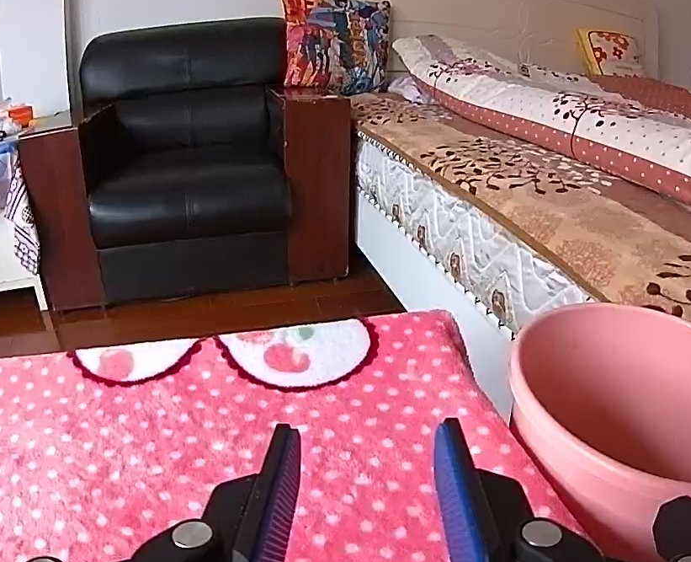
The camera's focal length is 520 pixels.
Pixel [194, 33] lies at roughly 163 cm from the camera.
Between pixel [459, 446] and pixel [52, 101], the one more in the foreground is pixel [459, 446].
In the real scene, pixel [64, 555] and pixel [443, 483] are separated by 24 cm, point to point.
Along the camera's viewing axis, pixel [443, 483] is 10 cm out.
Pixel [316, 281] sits 153 cm from the camera.
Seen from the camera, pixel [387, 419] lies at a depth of 33 cm.
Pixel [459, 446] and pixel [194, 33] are 186 cm apart.
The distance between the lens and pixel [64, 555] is 22 cm.
